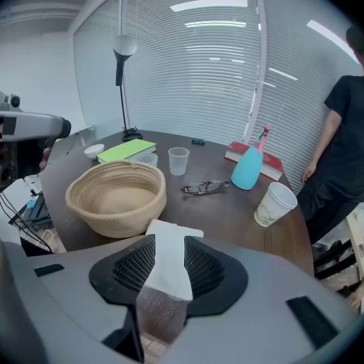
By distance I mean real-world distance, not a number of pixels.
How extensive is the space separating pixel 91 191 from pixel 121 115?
1.082 m

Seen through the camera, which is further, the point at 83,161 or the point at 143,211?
the point at 83,161

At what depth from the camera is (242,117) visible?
1.919 ft

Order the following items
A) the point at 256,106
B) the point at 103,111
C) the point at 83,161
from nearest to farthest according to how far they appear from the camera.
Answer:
the point at 83,161 < the point at 256,106 < the point at 103,111

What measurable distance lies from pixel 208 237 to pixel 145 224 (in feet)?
0.422

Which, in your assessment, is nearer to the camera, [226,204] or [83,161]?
[226,204]

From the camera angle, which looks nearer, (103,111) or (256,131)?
(256,131)

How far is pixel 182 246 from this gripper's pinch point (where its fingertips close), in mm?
54

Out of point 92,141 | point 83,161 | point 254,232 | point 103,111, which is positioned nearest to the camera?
point 254,232

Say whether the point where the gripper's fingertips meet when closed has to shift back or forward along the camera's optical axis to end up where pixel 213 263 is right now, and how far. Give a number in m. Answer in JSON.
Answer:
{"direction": "back", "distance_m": 0.041}

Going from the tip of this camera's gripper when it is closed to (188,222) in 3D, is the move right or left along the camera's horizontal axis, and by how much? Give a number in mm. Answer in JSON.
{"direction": "right", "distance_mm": 37}

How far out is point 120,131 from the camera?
2.578 feet

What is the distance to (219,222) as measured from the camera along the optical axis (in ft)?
0.771

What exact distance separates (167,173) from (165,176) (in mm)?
19

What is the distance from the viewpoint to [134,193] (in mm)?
264

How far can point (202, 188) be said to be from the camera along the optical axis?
303 millimetres

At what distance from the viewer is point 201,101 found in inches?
24.36

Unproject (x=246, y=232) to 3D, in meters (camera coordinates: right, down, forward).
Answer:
(0.149, 0.113, 0.219)

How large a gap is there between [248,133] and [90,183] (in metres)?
0.843

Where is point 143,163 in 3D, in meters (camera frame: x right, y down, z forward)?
(-0.084, -0.041, 0.227)

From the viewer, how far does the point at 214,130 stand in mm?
699

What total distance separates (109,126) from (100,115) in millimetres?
231

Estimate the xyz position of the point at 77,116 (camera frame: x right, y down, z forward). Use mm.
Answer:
(-1584, -1053, 1056)

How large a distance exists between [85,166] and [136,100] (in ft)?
2.482

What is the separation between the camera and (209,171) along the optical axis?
0.395m

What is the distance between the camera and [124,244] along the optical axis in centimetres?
7.4

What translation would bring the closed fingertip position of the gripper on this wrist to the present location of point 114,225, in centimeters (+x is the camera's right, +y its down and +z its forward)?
(-7.9, 1.3, 3.1)
